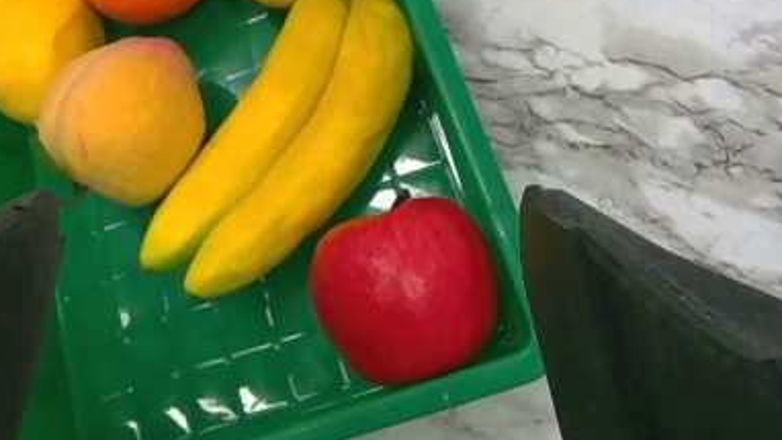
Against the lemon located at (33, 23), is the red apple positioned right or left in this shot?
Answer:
Right.
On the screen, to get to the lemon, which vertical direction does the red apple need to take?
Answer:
Up.
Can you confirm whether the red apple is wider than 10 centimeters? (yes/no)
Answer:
No.
